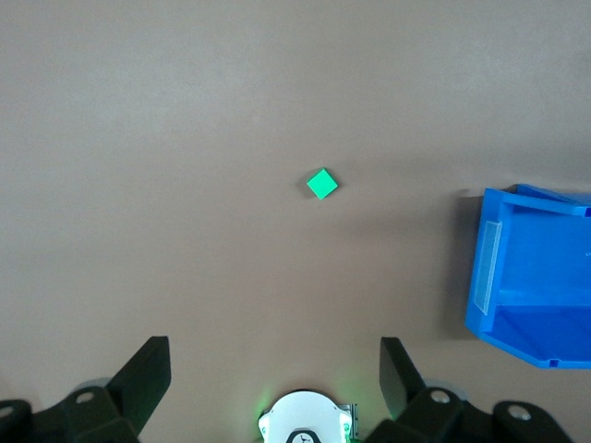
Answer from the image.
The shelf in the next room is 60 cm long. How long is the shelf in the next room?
The shelf in the next room is 60 cm long.
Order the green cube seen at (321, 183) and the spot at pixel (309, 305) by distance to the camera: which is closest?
The green cube seen at (321, 183)
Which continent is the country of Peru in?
Peru is in South America.
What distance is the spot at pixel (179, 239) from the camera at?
62.1 cm
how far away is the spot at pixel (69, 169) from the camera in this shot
59.5 cm
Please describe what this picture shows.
A small green cube and a blue plastic bin sit on a plain greyish surface, with black gripper fingers and a rounded white object at the bottom edge.
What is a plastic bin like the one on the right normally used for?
It is normally used for storing and sorting small items.
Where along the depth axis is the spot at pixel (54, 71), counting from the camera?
55.5 cm
